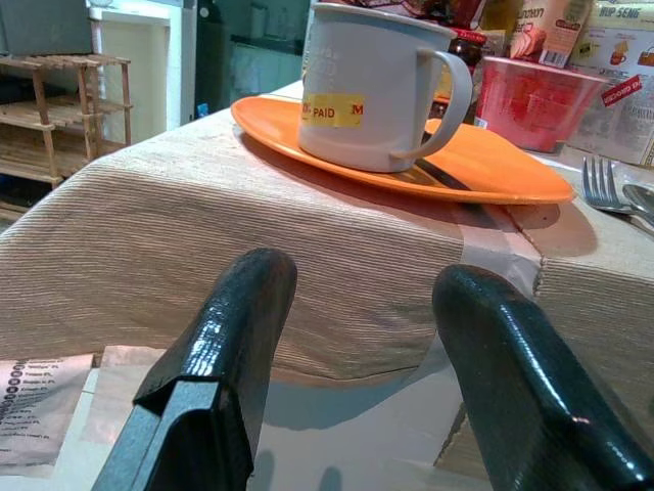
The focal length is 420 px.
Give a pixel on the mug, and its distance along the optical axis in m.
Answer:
(369, 86), 0.220 m

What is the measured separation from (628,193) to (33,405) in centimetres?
40.1

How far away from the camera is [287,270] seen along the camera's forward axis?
106 mm

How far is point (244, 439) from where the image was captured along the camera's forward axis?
0.068 metres

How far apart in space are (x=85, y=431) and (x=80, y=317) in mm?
65

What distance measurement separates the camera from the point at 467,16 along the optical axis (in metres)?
0.534

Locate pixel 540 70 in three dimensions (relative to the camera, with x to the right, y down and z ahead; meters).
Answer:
(0.215, -0.181, 0.421)

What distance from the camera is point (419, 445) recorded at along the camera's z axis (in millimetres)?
287

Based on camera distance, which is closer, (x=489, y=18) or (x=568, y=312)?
(x=568, y=312)

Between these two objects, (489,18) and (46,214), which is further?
(489,18)

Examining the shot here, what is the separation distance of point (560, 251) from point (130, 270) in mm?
216

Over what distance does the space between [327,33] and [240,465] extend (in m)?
0.216

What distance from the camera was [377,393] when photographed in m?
0.269

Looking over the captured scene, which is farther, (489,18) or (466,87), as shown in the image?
(489,18)

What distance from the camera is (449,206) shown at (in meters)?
0.227

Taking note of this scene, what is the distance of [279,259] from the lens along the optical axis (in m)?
0.101

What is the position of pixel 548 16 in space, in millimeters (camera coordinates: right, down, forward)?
(233, -246, 439)

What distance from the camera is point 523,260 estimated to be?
0.194 m
